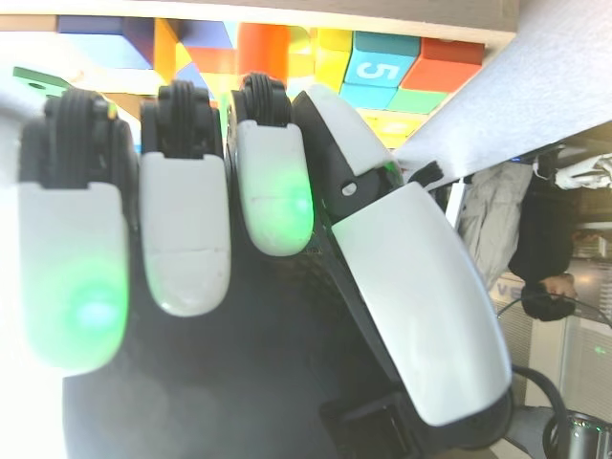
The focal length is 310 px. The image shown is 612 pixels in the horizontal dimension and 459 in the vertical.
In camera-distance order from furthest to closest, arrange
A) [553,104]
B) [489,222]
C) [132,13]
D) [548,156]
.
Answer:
[489,222] → [548,156] → [553,104] → [132,13]

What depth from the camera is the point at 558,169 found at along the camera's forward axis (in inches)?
35.89

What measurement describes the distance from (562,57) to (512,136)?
0.150 meters

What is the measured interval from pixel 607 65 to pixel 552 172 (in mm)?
969

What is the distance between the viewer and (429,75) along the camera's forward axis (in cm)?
14.5

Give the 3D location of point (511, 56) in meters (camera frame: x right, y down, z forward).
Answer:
(0.127, -0.118, 0.181)

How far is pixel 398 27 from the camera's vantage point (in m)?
0.123

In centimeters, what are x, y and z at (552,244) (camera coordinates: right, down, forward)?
(109.9, -0.9, 132.3)

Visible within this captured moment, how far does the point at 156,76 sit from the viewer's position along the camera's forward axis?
6.39 inches

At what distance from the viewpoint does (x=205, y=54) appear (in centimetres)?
19.3

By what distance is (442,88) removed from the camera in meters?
0.157

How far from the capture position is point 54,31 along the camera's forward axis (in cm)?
12.3

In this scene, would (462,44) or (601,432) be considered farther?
(601,432)

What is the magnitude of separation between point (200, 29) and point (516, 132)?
0.308 m

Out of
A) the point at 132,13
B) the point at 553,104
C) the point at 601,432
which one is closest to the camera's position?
the point at 132,13

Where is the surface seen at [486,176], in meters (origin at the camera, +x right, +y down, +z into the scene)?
(0.768, -0.301, 1.290)

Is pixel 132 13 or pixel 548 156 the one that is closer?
pixel 132 13

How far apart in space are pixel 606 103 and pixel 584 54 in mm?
89

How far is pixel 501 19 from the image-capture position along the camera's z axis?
0.390ft

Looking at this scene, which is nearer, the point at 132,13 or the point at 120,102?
the point at 132,13

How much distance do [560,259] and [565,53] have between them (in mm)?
1525

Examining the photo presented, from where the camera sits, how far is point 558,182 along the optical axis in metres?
0.925

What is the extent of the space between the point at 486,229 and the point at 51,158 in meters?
1.528
